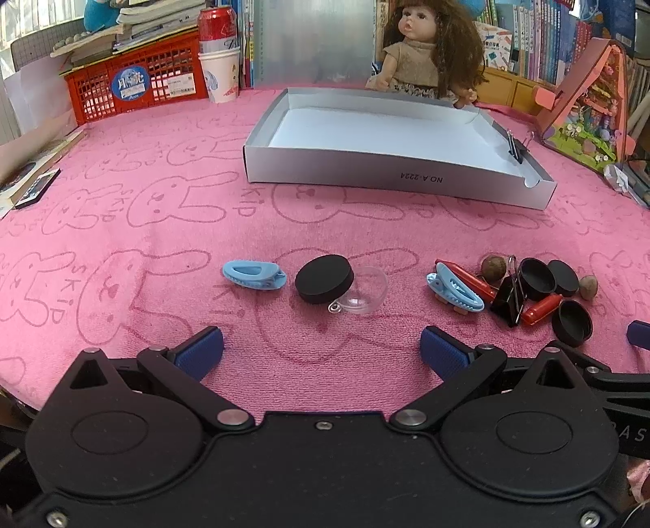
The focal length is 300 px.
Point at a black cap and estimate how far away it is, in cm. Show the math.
Pixel: (323, 278)
Opposite edges: (298, 293), (351, 266)
Size in the image = sqrt((351 - 298)^2 + (293 - 266)^2) = 59 px
True size: about 3.3 cm
Depth = focal length * true size / size in the image = 300 * 3.3 / 59 = 16.8 cm
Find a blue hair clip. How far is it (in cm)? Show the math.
Pixel: (252, 275)
Opposite edges: (253, 289), (255, 261)
Size in the image = sqrt((255 - 253)^2 + (289 - 261)^2) = 28 px
True size: about 1.7 cm
Depth = focal length * true size / size in the image = 300 * 1.7 / 28 = 18.2 cm
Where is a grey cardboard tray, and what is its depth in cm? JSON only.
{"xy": [365, 168], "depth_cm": 24.2}
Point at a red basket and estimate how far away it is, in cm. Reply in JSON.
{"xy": [134, 85], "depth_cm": 47.4}
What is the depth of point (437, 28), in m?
0.358
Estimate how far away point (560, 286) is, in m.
0.175
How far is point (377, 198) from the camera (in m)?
0.247
